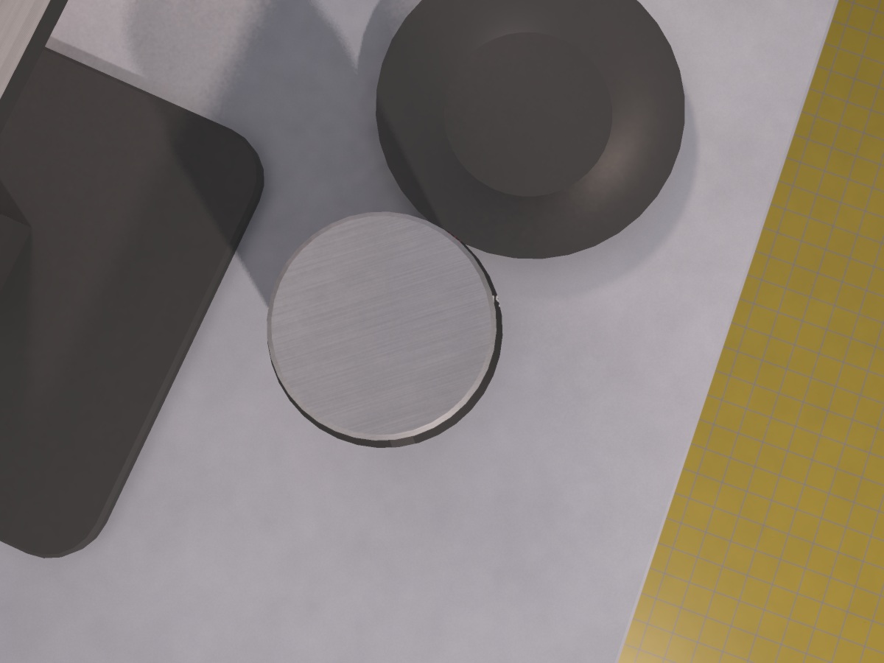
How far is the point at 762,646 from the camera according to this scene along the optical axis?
1.161 meters

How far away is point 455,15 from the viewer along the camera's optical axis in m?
0.411

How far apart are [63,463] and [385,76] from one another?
23.6 cm

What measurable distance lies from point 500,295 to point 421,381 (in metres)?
0.125

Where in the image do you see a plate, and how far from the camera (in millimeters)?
(530, 119), 414 millimeters

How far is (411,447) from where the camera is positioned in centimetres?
40.4

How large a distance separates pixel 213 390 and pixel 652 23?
0.900ft

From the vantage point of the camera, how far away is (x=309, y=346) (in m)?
0.296

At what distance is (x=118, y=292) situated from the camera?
40.0 cm

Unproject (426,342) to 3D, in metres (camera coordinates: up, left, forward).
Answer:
(-0.004, 0.006, 0.296)

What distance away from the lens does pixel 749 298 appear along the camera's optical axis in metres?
1.202

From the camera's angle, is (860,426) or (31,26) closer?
(31,26)

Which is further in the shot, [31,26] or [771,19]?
[771,19]

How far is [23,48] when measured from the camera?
325 millimetres

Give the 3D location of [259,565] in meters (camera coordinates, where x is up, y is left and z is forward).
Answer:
(-0.110, 0.086, 0.399)

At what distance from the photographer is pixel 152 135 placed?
407 mm

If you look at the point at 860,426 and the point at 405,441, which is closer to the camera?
the point at 405,441

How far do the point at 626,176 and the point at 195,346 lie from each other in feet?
0.728
